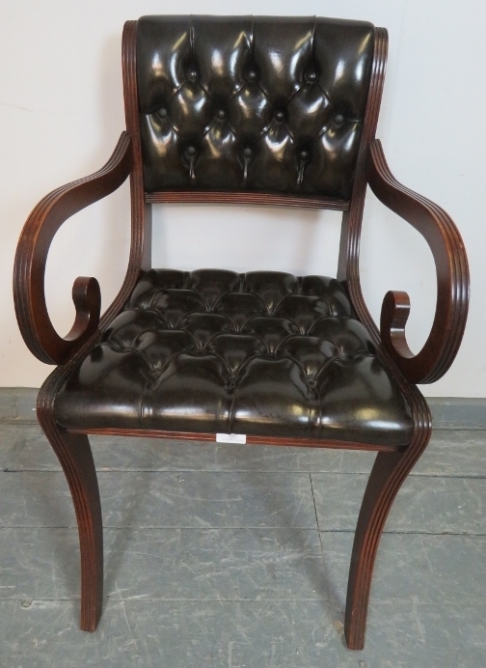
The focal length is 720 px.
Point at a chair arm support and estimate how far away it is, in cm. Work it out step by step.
Position in the image: (445, 273)
Edges: (377, 140), (439, 377)
Span in pixels = √((439 - 377)² + (377 - 140)²) = 245 px
True span ≈ 29.8 cm
Distance = focal length · true span / span in pixels = 720 · 29.8 / 245 = 87.6 cm
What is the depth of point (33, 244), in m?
0.85
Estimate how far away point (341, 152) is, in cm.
111.1
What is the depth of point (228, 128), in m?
1.14
